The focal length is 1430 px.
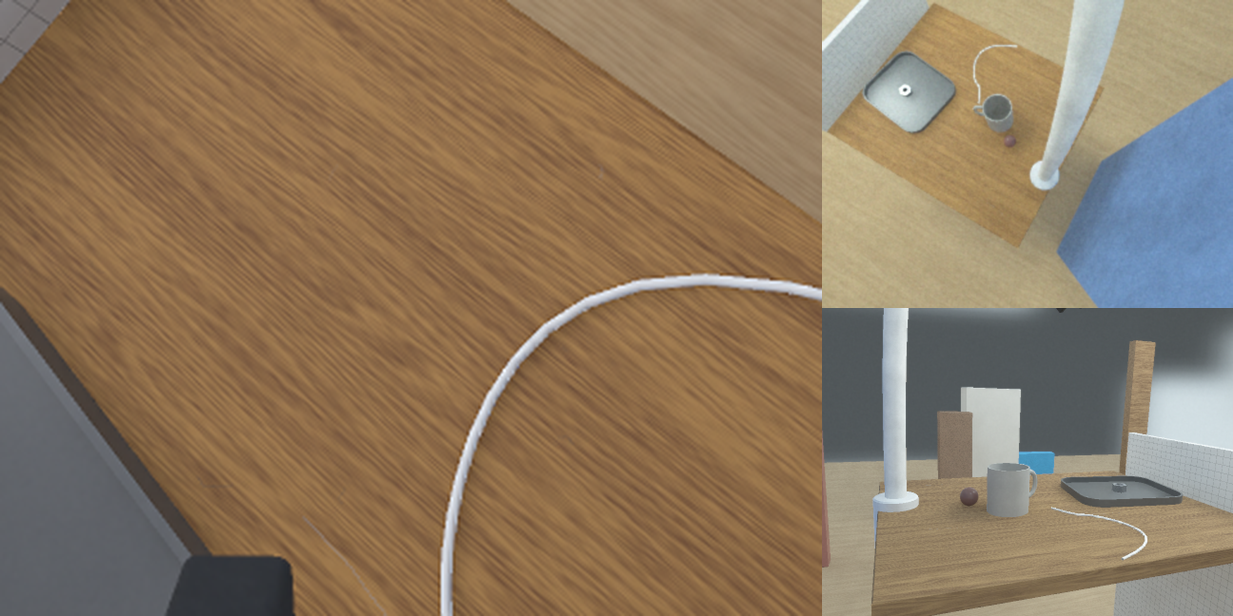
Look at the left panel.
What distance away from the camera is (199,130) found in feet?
2.038

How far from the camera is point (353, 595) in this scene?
555mm

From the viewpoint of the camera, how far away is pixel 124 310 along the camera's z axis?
2.018 ft

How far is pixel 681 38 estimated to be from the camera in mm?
1299

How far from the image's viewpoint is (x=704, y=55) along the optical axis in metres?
1.289

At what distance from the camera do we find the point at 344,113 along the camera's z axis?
599mm

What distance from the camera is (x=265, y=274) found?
59.6 centimetres

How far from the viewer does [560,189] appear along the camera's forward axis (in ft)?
1.833

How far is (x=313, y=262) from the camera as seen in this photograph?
0.589 m
